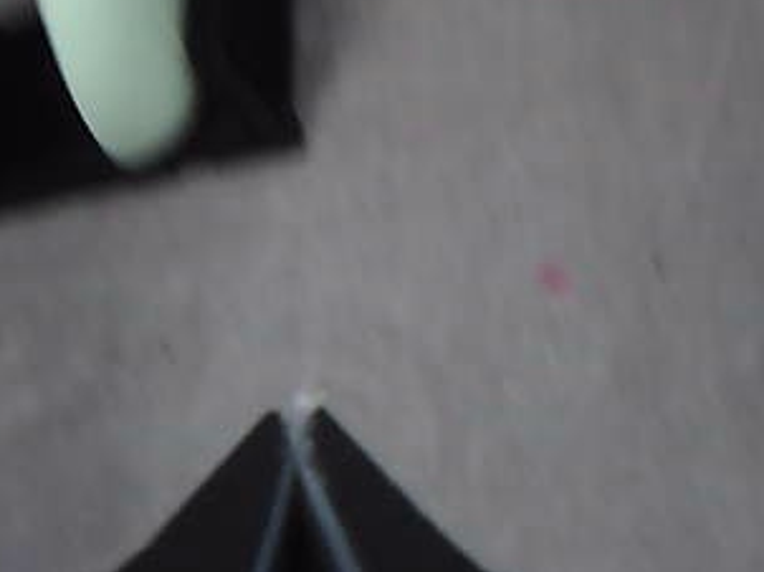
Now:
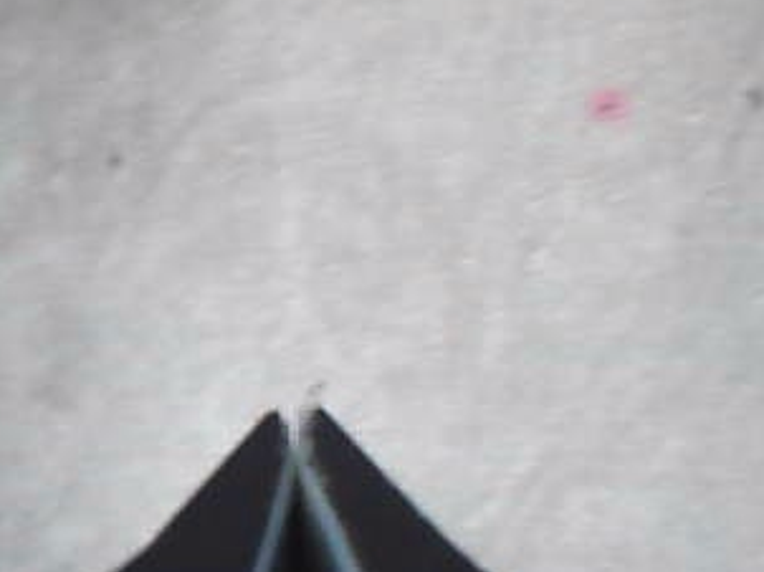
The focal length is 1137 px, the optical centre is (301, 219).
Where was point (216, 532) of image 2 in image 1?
on the gripper
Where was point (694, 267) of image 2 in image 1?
[625, 383]
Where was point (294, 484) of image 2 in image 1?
on the gripper
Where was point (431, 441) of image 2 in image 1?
hidden
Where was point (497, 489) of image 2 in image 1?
hidden
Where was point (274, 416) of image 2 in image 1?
on the gripper
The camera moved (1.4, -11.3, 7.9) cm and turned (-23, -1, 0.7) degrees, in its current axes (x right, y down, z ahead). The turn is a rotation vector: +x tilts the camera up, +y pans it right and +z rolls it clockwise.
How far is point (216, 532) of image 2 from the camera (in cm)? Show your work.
Match in image 1: it moves with the camera, so can't triangulate
Depth by eye ≈ 9.8 cm
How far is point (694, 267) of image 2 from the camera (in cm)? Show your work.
Match in image 1: (625, 383)
Lens distortion: small
With the camera's turn undone = (625, 383) rotated by (23, 1, -0.7) degrees = (654, -86)
Parallax in y = -86 − 267 = -353 px
Pixels from centre = -86 − 219 = -305 px
Depth = (focal length × move down − pixels from centre × move ahead) / parallax = (1137 × (-11.3) − (-305) × 7.9) / (-353) = (-12848.1 − (-2409.5)) / (-353) = -10438.6 / (-353) = 29.6 cm
